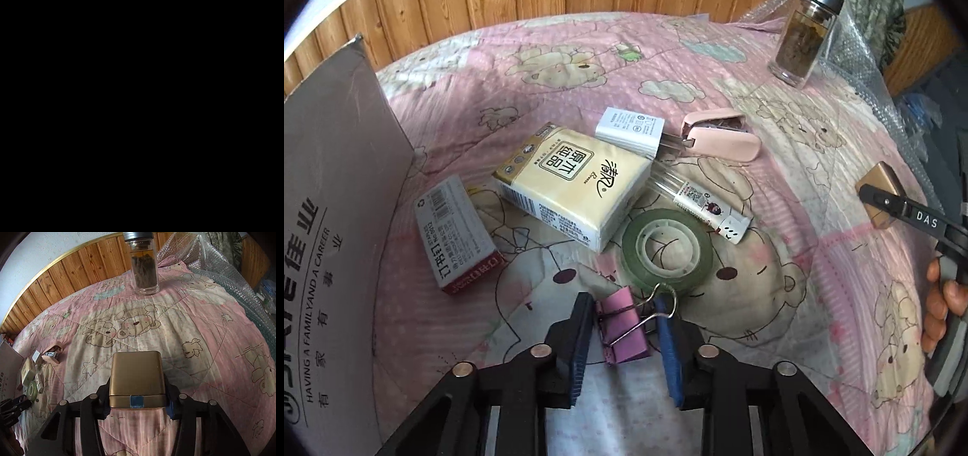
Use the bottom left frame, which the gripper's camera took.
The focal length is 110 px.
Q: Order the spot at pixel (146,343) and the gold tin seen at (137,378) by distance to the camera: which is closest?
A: The gold tin seen at (137,378).
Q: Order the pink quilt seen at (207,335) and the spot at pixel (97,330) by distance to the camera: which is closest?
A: The pink quilt seen at (207,335).
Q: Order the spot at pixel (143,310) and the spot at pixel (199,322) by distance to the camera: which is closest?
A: The spot at pixel (199,322).
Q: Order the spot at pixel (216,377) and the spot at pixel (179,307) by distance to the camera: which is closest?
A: The spot at pixel (216,377).
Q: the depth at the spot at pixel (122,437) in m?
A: 0.089 m.
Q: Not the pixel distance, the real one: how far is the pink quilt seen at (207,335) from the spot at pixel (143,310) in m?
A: 0.131 m.
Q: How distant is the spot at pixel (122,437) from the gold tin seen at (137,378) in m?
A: 0.078 m.
